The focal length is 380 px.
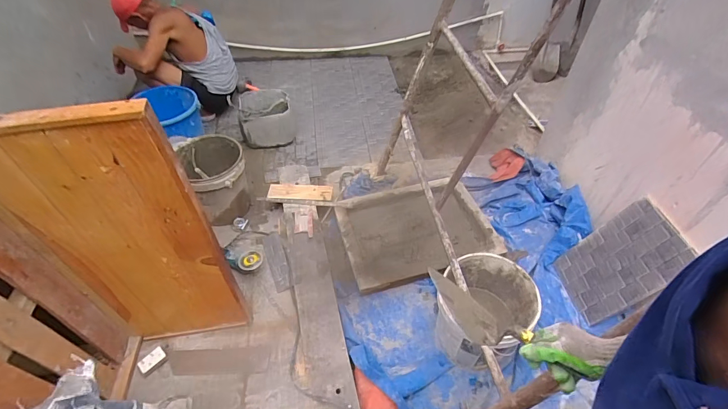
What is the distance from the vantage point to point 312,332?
1.33 meters

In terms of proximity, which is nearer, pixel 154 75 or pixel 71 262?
pixel 71 262

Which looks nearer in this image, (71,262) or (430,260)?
(71,262)

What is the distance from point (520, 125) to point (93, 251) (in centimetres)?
233.4

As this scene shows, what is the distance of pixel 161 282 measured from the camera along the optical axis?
1181mm

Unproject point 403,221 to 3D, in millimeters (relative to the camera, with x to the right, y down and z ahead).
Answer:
(182, 80, 1753)

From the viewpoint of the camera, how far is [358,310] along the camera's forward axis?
1.50 metres

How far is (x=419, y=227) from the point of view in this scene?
68.34 inches

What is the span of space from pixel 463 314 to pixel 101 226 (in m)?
0.91

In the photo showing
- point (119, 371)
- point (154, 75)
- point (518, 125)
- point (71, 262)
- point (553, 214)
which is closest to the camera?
point (71, 262)

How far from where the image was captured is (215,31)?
2.31m

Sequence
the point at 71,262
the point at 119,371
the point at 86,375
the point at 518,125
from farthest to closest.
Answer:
the point at 518,125
the point at 119,371
the point at 71,262
the point at 86,375

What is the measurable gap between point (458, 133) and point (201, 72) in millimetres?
1551

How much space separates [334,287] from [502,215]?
90.1cm

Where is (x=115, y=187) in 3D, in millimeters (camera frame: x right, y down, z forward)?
(-588, -39, 894)

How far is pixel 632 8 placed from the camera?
52.27 inches

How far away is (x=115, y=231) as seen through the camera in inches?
39.06

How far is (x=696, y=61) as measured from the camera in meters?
1.13

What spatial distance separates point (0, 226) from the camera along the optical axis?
0.89 metres

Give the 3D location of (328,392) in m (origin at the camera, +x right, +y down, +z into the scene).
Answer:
(-0.109, 0.585, 1.175)

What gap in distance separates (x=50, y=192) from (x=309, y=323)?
850 mm

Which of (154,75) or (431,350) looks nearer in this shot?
(431,350)

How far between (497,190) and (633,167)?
1.978 ft
